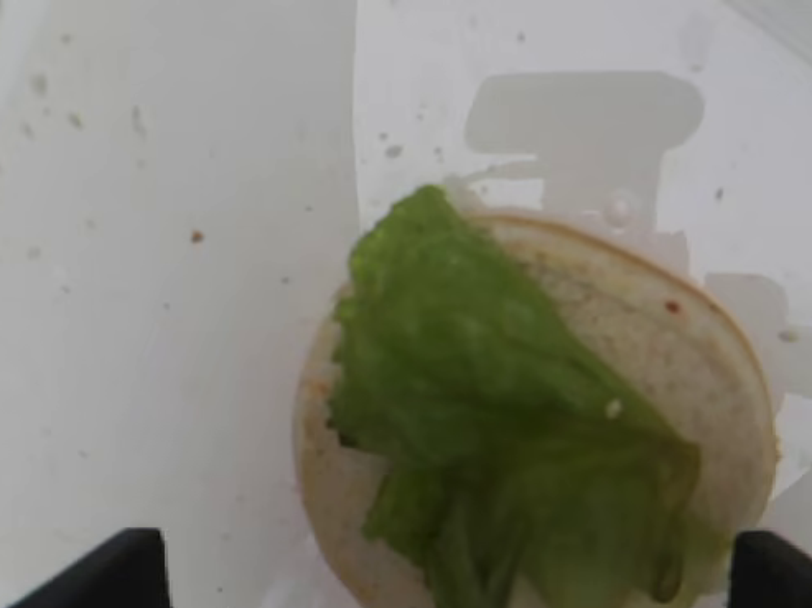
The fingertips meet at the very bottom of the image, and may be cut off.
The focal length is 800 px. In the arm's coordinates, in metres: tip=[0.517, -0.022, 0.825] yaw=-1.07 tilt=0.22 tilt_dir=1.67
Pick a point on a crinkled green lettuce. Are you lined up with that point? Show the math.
Crinkled green lettuce: pixel (494, 445)
Spot straight below the gripper: (474, 525)
Offset right in the image ≈ 0.004 m
Offset up in the image ≈ 0.015 m
Image right, in the arm's axes = (cos(yaw), sin(yaw)) = (cos(-1.07), sin(-1.07)) = (0.480, -0.877)
Image up, in the arm's axes = (-sin(yaw), cos(yaw)) = (0.877, 0.480)
Move = offset right × image right + offset up × image up = 0.004 × (0.480, -0.877) + 0.015 × (0.877, 0.480) = (0.015, 0.004) m
Goal = tip + move = (0.517, -0.022) + (0.015, 0.004) = (0.532, -0.018) m
Distance to move = √(0.015² + 0.004²) = 0.016 m
Lined up (within 0.02 m)? 0.016 < 0.02, so yes
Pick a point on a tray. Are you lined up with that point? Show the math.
Tray: pixel (117, 246)
Spot straight below the gripper: (474, 525)
Offset right in the image ≈ -0.077 m
Offset up in the image ≈ 0.042 m
Image right, in the arm's axes = (cos(yaw), sin(yaw)) = (cos(-1.07), sin(-1.07)) = (0.480, -0.877)
Image up, in the arm's axes = (-sin(yaw), cos(yaw)) = (0.877, 0.480)
Move = offset right × image right + offset up × image up = -0.077 × (0.480, -0.877) + 0.042 × (0.877, 0.480) = (0.000, 0.088) m
Goal = tip + move = (0.517, -0.022) + (0.000, 0.088) = (0.517, 0.066) m
Distance to move = √(0.000² + 0.088²) = 0.088 m
Lined up (within 0.02 m)? 0.088 ≥ 0.02, so no
